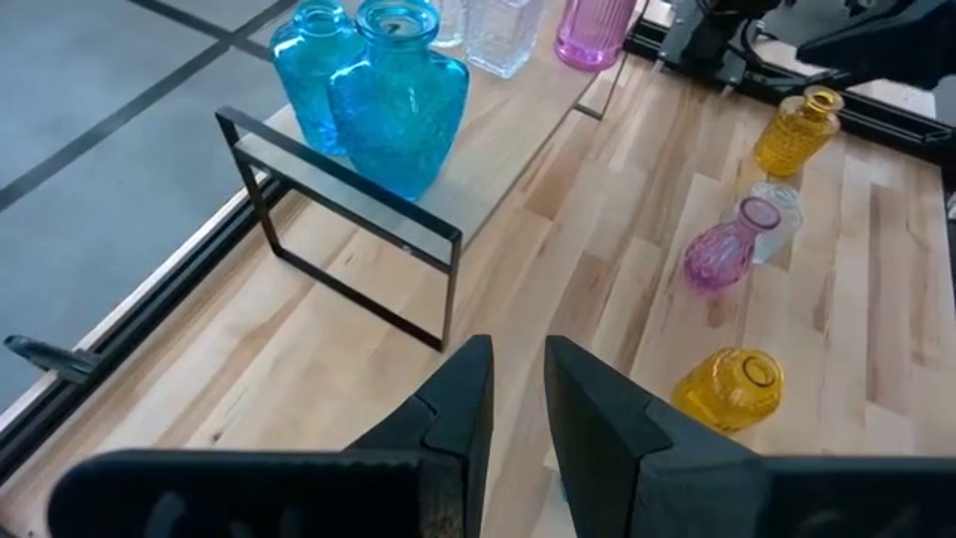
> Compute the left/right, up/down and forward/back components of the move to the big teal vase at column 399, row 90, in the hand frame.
5.7 cm left, 5.9 cm up and 19.8 cm forward in the hand's frame.
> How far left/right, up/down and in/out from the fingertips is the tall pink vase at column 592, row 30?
Shift 9.0 cm right, 11.3 cm up and 39.0 cm forward.
